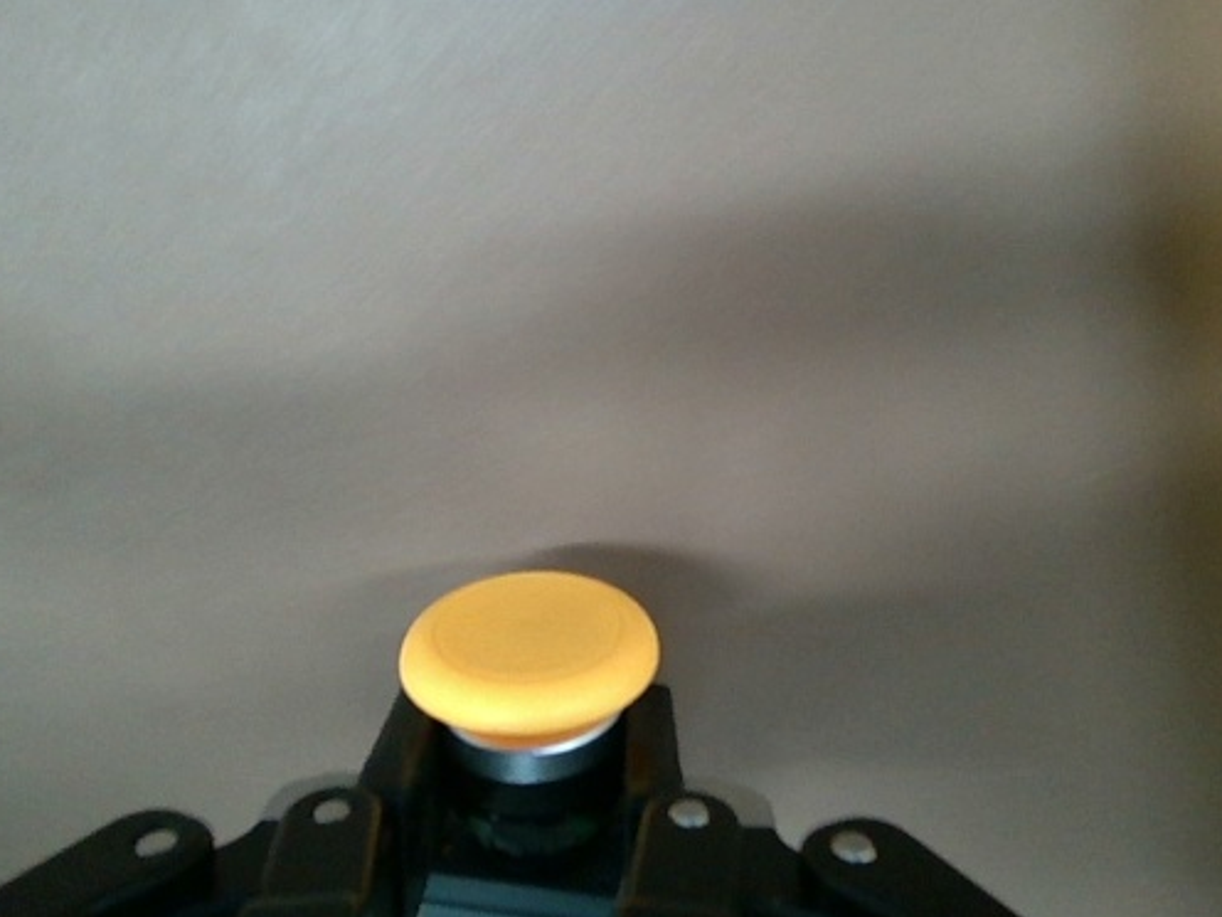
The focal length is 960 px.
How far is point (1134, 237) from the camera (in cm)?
15.1
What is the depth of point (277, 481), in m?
0.183
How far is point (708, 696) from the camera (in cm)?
18.3
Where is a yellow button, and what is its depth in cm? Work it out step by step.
Location: (526, 661)
Edges: (401, 680), (657, 638)
Apparent size = √((657 - 401)² + (680 - 638)²) = 259 px
Actual size ≈ 3.8 cm
Distance = focal length × actual size / apparent size = 960 × 3.8 / 259 = 14.1 cm
